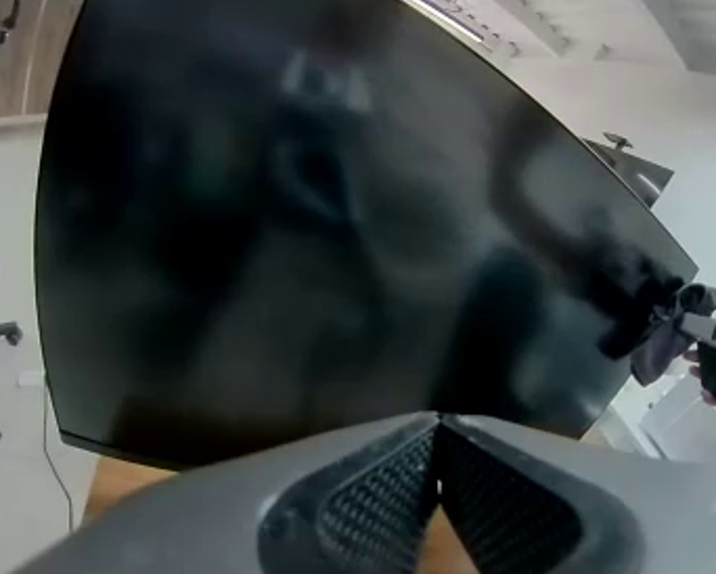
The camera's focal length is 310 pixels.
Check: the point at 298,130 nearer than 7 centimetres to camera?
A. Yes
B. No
B
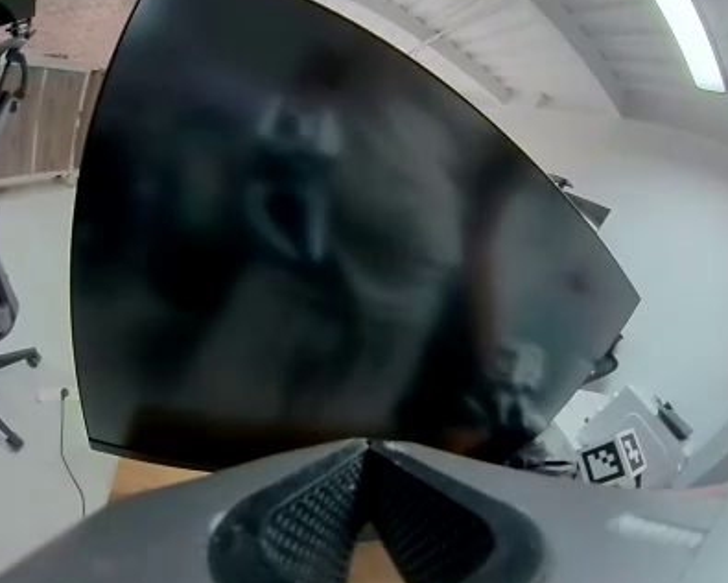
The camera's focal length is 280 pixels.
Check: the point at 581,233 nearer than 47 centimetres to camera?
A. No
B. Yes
B
